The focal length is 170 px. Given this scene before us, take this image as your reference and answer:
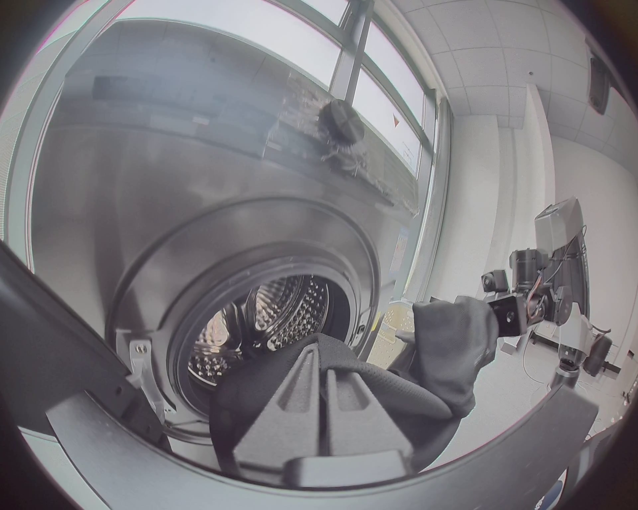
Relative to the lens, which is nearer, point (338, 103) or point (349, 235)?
point (338, 103)

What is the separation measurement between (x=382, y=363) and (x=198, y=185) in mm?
834

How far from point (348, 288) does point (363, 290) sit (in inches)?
2.31

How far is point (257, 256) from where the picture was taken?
0.175 m

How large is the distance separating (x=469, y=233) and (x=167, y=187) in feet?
8.501

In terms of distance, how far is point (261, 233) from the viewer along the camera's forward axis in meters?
0.171

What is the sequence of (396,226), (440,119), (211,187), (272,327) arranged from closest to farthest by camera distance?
(211,187)
(396,226)
(272,327)
(440,119)

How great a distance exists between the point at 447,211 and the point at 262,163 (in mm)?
2523

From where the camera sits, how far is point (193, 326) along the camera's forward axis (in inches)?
5.57

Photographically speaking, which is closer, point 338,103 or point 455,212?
point 338,103

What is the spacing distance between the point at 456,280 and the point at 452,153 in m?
1.737

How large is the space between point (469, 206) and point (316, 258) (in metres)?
2.506

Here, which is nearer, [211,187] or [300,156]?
[211,187]

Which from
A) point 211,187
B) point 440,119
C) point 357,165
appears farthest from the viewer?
point 440,119

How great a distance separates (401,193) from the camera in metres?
0.305

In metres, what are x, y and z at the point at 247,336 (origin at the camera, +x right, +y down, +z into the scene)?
(-0.234, 0.271, 0.518)

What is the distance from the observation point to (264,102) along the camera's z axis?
116 mm

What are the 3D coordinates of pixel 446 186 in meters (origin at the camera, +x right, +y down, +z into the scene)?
(1.654, -0.895, 1.816)

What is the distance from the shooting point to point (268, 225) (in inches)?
6.78

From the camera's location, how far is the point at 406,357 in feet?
1.847

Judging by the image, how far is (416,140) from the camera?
1.541 meters

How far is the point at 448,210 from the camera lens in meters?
1.888

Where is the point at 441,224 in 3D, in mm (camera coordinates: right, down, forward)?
(1567, -395, 1892)
